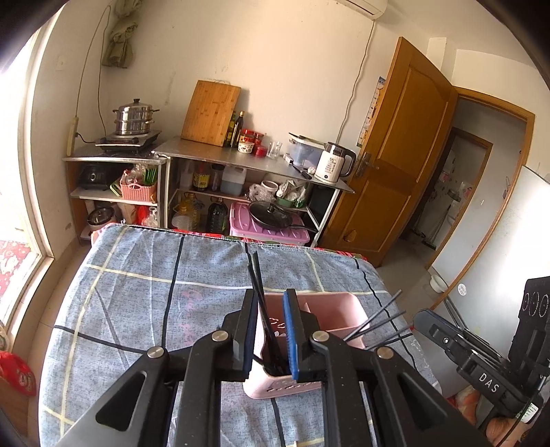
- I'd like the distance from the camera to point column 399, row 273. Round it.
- 81 in, roughly.
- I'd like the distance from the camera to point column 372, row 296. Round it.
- 20 in, roughly.
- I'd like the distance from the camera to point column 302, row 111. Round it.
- 52 in, roughly.
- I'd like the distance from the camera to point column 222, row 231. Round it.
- 62 in, roughly.
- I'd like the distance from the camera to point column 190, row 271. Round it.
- 16 in, roughly.
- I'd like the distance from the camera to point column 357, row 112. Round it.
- 54 in, roughly.
